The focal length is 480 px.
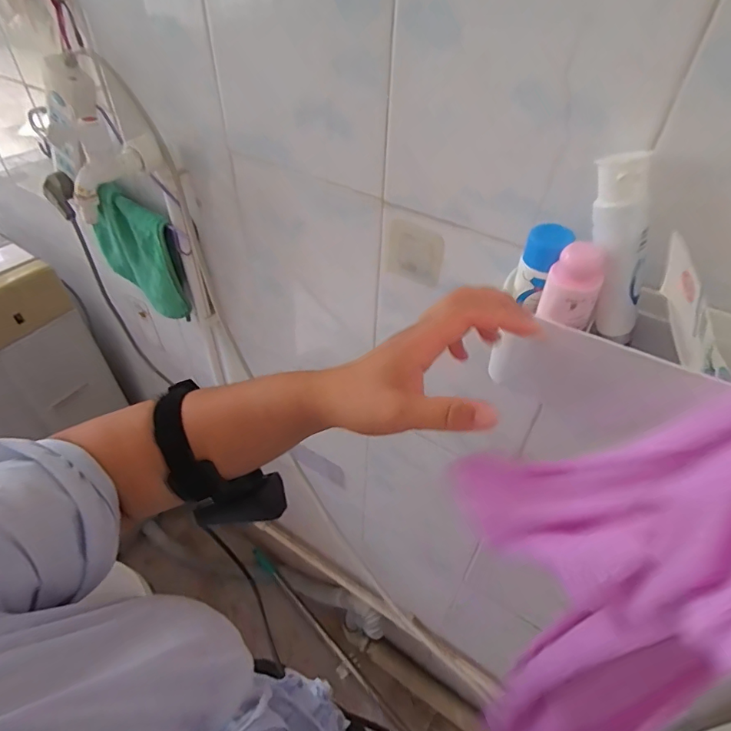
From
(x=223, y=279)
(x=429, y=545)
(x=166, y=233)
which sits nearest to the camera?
(x=166, y=233)

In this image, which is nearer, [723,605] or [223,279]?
[723,605]

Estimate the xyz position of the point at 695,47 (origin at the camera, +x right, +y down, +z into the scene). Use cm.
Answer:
(18.6, -17.9, 27.0)

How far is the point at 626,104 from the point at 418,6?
0.527 ft

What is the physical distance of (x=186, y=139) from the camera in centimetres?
54.3

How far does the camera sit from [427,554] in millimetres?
803

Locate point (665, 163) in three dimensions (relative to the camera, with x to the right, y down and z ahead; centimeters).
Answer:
(19.2, -12.9, 30.6)

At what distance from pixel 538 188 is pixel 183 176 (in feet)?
1.39

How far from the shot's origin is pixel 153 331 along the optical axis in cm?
91.5

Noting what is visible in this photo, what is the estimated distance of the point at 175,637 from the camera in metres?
0.26

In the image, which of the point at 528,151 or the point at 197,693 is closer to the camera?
the point at 197,693

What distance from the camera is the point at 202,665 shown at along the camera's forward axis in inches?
9.98

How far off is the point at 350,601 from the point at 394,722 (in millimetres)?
306

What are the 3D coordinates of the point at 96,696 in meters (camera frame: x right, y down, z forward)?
(-0.116, 0.143, 0.206)

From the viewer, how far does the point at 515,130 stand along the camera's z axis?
0.35 meters

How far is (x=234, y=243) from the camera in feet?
2.08

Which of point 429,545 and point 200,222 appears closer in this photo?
point 200,222

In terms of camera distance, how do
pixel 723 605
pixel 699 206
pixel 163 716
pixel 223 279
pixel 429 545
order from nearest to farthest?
pixel 723 605, pixel 163 716, pixel 699 206, pixel 223 279, pixel 429 545

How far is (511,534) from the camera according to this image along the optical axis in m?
0.28

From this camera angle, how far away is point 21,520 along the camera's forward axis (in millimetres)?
271

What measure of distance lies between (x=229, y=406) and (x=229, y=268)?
40.0 cm

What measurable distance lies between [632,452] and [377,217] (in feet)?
1.05

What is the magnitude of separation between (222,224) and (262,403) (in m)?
0.39
